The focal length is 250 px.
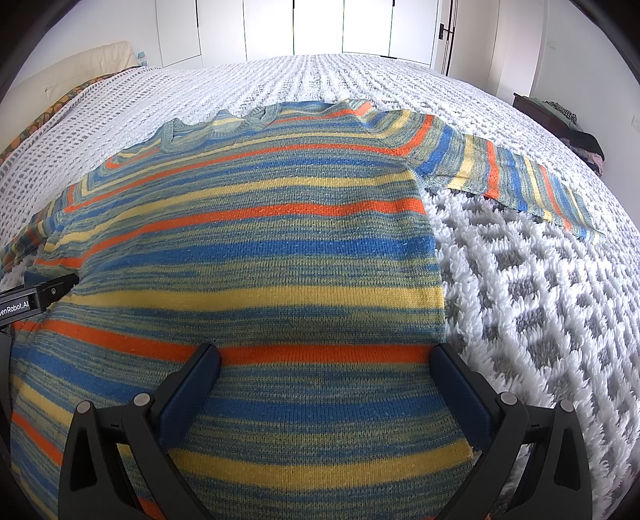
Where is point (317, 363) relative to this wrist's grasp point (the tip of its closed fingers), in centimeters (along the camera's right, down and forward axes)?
(-0.3, -0.2, -3.8)

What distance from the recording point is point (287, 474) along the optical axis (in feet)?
0.214

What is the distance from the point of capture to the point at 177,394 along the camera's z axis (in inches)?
2.51

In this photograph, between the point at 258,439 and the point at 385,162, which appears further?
the point at 385,162

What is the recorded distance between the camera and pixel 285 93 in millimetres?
354

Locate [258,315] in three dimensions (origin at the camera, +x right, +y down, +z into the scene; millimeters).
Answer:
(-28, 18, 103)

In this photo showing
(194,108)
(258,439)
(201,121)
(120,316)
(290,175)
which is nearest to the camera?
(258,439)

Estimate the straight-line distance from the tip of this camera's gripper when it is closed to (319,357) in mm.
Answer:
37

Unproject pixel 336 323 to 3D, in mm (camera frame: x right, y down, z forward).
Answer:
(6, 20, 100)

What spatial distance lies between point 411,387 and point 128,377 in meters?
0.131

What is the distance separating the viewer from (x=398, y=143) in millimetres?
198

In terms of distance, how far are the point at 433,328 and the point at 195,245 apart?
0.426 feet

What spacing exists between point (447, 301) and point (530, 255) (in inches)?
3.21

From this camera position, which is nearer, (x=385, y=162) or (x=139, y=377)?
(x=139, y=377)

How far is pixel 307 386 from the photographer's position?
0.087 metres

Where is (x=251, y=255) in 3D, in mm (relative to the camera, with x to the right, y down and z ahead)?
(-35, -10, 119)

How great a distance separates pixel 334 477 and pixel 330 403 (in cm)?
2.9

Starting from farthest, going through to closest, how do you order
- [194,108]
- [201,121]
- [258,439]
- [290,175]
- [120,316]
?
[194,108]
[201,121]
[290,175]
[120,316]
[258,439]

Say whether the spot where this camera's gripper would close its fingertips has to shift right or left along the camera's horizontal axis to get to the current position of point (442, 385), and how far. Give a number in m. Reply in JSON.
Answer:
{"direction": "right", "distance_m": 0.046}

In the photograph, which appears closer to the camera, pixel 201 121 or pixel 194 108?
pixel 201 121

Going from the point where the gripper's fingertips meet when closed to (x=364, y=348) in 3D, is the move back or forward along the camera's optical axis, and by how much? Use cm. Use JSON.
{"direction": "back", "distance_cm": 3.4}

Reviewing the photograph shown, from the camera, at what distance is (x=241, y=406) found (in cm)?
8.2

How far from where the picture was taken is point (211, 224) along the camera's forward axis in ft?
0.440

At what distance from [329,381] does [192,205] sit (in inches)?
5.54

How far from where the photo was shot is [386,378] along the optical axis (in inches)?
3.48

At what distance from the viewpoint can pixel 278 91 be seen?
0.371 meters

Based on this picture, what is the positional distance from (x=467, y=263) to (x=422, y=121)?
21.5 centimetres
